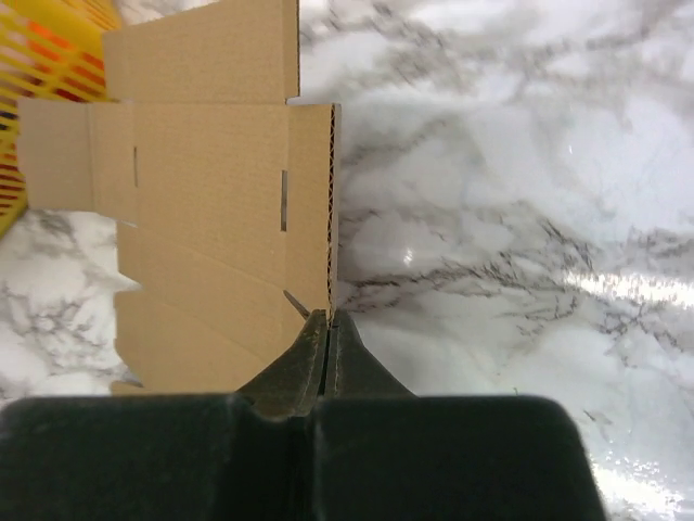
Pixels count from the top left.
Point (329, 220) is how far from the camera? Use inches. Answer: The camera is 6.7 in from point (329, 220).
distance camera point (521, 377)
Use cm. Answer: Looks like 25.1 cm.
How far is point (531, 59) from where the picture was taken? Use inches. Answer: About 10.3 in.
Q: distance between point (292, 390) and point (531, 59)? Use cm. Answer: Just about 26.8 cm.
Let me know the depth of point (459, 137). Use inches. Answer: I'd say 11.0 in.
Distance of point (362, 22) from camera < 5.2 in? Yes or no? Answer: No
